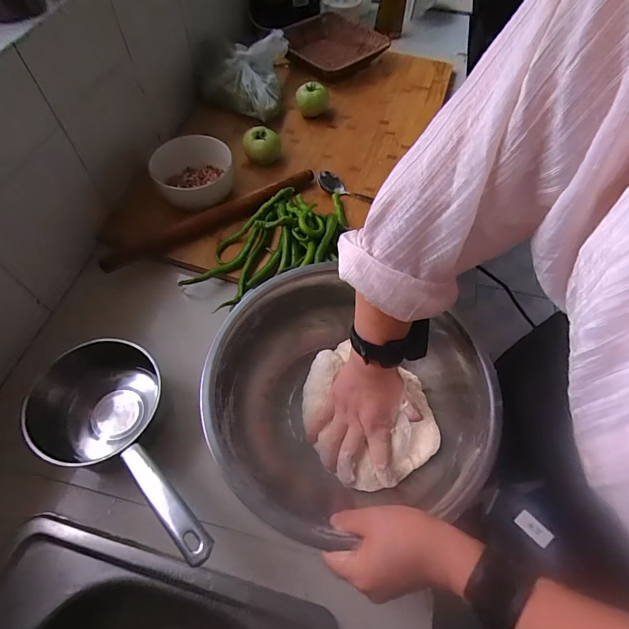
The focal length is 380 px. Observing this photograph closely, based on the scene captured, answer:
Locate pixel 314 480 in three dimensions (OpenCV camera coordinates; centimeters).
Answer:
(0.0, 20.2, 46.5)

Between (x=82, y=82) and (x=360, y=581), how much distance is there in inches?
30.53

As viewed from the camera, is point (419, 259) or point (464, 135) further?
point (419, 259)

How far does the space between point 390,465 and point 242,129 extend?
2.461 ft

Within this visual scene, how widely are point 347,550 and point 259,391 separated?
22.4cm

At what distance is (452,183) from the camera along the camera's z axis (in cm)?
24.5

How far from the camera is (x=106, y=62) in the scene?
24.25 inches

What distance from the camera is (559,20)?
16.7cm

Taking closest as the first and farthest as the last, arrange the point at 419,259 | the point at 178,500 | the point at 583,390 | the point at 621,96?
the point at 621,96 → the point at 583,390 → the point at 419,259 → the point at 178,500

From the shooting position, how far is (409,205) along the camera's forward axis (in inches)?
10.74

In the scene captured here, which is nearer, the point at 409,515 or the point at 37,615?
the point at 409,515

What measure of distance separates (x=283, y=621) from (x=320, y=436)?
0.188m

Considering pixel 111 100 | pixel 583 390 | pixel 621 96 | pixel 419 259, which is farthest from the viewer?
pixel 111 100

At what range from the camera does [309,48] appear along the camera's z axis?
965 millimetres

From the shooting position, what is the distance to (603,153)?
18.0 cm

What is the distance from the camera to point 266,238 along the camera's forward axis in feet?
2.036

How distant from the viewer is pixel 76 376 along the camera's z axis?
493mm

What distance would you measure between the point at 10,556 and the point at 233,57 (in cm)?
90.7

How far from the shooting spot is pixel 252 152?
73.3 centimetres

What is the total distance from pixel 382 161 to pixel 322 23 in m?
0.523

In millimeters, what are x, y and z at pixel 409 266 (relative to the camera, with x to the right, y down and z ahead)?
(78, -39, 313)

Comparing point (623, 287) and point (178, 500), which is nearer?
point (623, 287)

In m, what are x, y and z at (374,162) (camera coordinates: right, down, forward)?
(0.118, -0.299, 0.756)
